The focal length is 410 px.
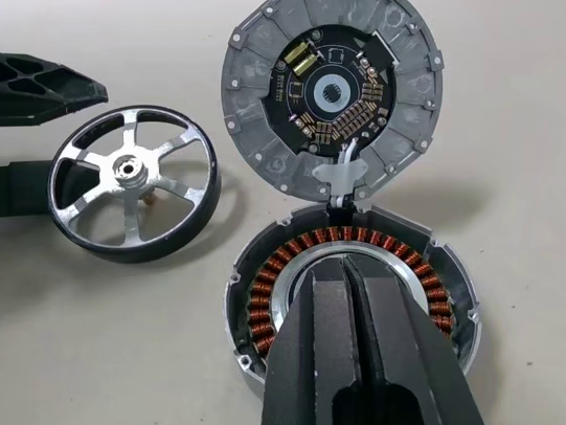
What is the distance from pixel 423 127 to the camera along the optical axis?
177 millimetres

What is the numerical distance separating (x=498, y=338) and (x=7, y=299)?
0.224 m

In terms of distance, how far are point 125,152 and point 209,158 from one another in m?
0.041

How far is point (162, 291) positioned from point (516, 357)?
0.517 feet

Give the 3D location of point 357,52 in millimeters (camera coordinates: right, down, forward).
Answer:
(31, -67, 173)

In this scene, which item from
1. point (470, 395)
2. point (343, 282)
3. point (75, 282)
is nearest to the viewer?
point (470, 395)

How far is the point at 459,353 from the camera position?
145mm

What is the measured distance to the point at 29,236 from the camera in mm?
222

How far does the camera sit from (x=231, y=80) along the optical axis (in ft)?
0.559

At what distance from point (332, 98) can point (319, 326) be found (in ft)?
0.418

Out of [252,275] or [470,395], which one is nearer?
[470,395]

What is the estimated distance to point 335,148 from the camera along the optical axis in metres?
0.184

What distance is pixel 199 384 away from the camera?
16.6 centimetres

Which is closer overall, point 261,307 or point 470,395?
point 470,395

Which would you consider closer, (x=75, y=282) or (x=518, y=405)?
(x=518, y=405)

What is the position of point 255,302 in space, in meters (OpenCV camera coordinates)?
(-0.011, 0.035, 0.161)

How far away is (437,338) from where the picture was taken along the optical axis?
0.228ft

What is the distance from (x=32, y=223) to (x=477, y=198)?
0.807 ft

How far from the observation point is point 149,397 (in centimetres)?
16.3

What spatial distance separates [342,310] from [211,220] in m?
0.158

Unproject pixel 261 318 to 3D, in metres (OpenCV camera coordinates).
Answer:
(-0.008, 0.040, 0.157)

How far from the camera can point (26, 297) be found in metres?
0.198

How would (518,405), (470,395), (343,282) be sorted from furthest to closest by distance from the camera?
(518,405)
(343,282)
(470,395)
